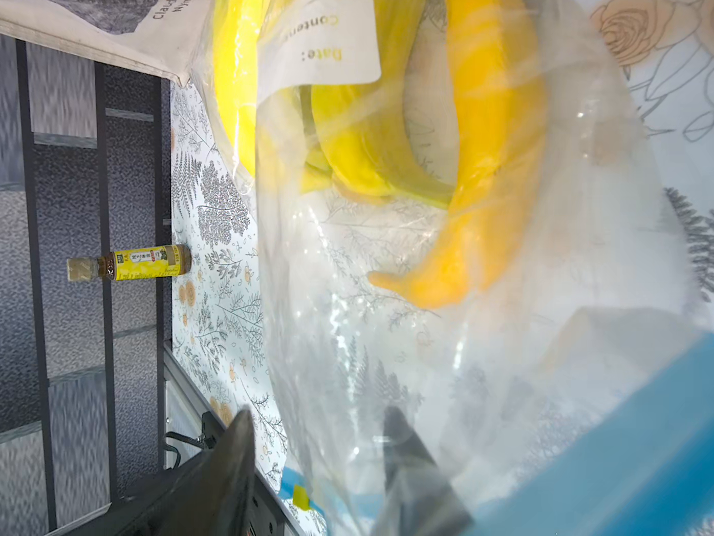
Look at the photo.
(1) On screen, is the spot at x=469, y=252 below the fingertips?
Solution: No.
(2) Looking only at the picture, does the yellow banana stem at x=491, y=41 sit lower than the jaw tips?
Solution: No.
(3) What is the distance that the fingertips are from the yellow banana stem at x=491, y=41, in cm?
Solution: About 14.9 centimeters straight-line.
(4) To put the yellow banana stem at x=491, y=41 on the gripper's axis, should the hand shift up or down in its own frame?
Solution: Go up.
